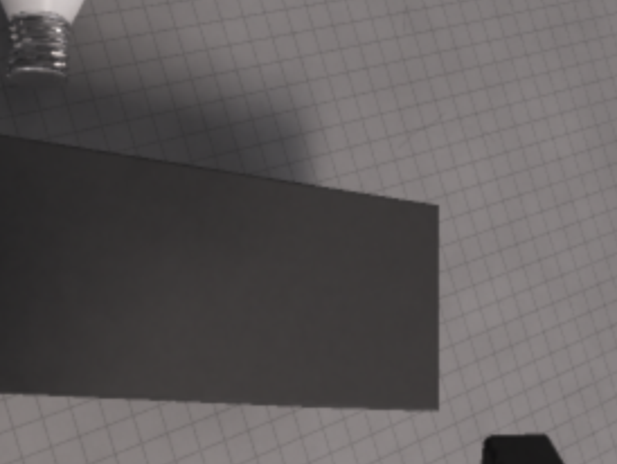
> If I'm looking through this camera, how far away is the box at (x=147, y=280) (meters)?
about 0.214 meters
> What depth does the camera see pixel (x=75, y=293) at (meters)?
about 0.205 meters
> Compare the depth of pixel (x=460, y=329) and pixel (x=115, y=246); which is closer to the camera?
pixel (x=115, y=246)
